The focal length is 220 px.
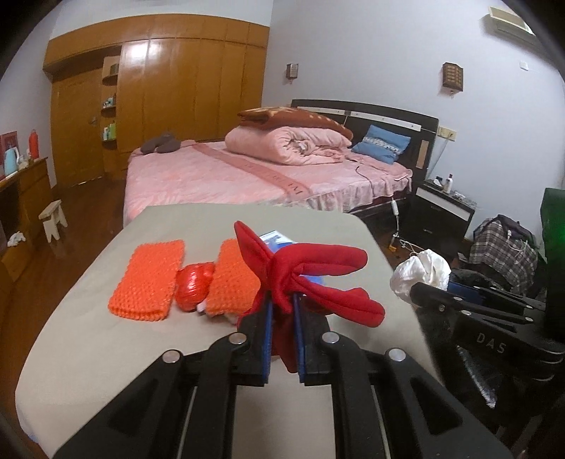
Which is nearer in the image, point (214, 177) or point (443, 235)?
point (214, 177)

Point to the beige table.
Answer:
(106, 353)

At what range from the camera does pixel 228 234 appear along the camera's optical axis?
1.336ft

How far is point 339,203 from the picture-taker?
1.046m

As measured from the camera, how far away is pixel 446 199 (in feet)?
3.791

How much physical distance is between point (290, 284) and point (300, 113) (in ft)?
4.070

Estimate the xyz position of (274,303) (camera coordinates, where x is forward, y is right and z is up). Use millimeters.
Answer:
(107, -4, -32)

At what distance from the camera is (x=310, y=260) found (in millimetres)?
126

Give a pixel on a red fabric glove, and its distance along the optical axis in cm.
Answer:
(317, 259), 12.8 cm

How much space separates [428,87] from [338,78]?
1062 mm

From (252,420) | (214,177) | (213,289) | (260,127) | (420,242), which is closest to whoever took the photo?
(252,420)

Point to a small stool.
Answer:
(53, 219)

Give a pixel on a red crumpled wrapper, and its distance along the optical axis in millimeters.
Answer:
(194,286), 235 millimeters

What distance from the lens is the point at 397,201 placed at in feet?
4.623

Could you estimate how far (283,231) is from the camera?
1.421 feet

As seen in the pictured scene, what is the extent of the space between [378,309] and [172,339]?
0.712 ft

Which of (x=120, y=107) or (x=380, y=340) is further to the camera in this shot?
(x=120, y=107)

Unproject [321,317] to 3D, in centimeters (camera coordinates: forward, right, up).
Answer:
(9.3, 1.8, -3.5)

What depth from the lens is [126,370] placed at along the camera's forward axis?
0.155 metres

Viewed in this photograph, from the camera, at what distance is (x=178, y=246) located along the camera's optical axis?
1.047 ft

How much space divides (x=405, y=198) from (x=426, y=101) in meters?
0.942

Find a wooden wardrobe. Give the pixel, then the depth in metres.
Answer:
(159, 88), 2.026 metres
